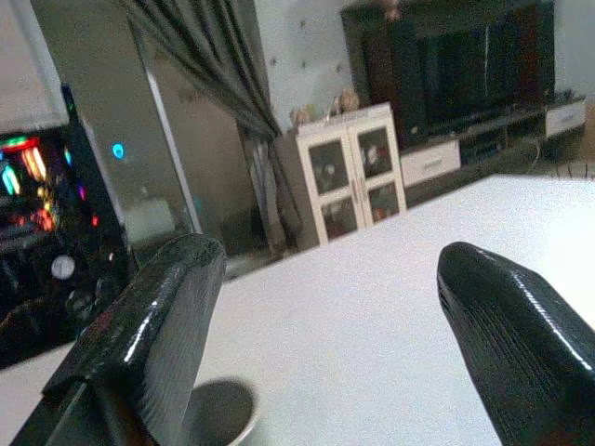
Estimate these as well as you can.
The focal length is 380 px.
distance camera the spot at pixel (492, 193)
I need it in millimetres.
Around 812 millimetres.
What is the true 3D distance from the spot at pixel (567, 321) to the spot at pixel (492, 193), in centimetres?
Around 83.7 centimetres.
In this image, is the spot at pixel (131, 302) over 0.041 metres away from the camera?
Yes.
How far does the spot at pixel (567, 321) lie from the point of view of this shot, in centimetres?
Around 6.2 centimetres.
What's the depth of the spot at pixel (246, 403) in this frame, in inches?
Around 11.4 inches.
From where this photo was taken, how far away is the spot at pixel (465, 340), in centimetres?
Around 8.7 centimetres.
